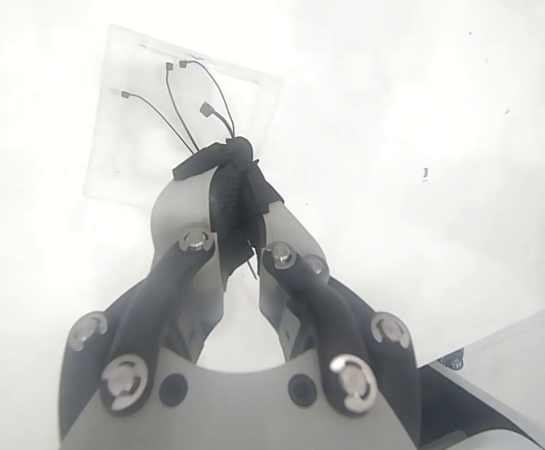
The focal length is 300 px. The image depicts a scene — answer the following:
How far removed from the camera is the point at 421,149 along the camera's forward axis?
243mm

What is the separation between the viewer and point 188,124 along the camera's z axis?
0.193 metres

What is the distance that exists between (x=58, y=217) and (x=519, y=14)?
361 mm

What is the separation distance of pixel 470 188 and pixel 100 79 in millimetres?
299

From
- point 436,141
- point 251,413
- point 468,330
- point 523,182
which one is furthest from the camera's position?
point 468,330

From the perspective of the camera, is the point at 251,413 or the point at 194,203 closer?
the point at 251,413

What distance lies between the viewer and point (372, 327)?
0.083 metres

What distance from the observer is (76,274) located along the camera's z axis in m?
0.223

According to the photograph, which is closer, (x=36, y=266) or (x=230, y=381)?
(x=230, y=381)

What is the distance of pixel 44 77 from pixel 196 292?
0.178m

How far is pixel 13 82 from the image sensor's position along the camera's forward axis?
0.517 ft

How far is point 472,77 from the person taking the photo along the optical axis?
0.740 ft

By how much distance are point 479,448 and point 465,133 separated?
32.8 centimetres

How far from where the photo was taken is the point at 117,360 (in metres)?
0.065

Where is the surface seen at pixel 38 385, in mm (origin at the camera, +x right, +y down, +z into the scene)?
(-200, 132, 261)

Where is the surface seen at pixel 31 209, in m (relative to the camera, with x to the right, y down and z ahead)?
(-0.169, -0.012, 0.195)

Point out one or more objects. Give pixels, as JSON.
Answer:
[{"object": "clear square tray", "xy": [115, 151]}]

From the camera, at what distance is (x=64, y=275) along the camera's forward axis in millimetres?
222
